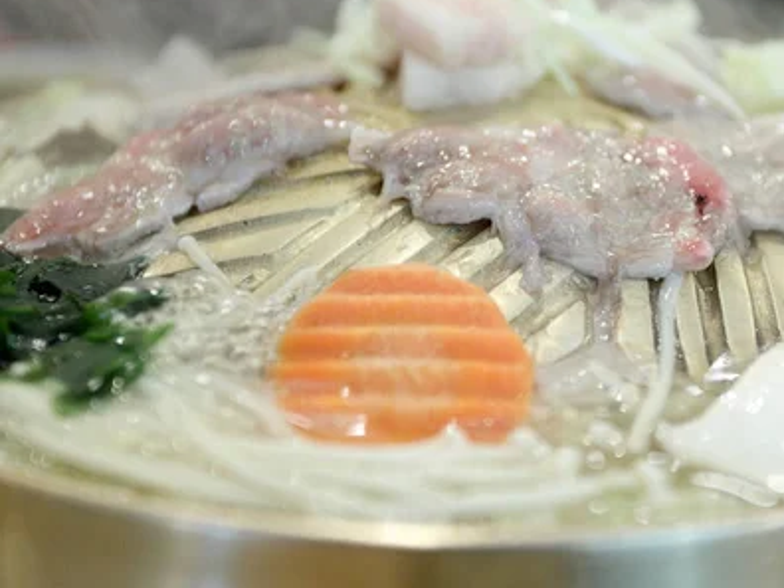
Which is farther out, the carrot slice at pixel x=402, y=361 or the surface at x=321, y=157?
the surface at x=321, y=157
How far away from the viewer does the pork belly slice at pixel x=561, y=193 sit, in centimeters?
33.7 centimeters from the camera.
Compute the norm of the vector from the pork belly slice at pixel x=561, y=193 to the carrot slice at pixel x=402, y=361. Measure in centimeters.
They're about 5.8 centimeters apart.
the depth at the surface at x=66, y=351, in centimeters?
Maybe 29.9 centimeters.
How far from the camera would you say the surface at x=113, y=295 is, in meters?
The depth is 0.314 meters.
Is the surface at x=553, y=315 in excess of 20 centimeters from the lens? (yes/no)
Yes
